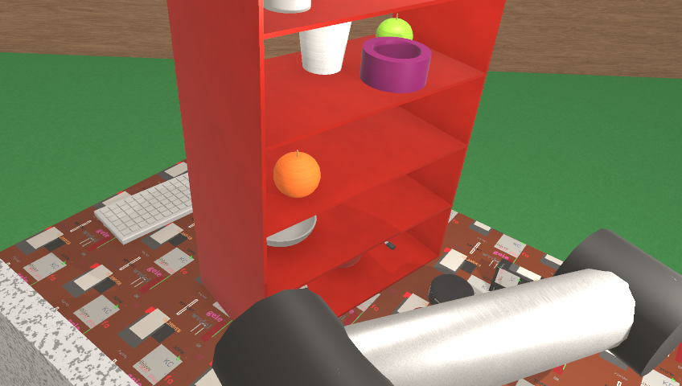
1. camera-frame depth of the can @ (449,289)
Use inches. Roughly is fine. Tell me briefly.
The distance from the camera to the can @ (449,289) is 39in.
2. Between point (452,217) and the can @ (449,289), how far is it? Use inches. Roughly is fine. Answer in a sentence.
Point (452,217) lies at a distance from the can @ (449,289) of about 11in.
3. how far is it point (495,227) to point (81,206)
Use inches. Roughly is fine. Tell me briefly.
Point (495,227) and point (81,206) are 75in apart.
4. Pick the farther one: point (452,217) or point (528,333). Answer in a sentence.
Of point (452,217) and point (528,333), the one with the larger depth is point (452,217).
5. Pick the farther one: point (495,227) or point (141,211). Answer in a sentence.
From the camera's viewpoint, the farther of point (495,227) and point (141,211) is point (495,227).
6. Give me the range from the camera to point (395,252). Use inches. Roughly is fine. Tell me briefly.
In camera coordinates, point (395,252) has a depth of 44in.
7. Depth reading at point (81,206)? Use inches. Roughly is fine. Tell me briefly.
Point (81,206) sits 92in from the camera.
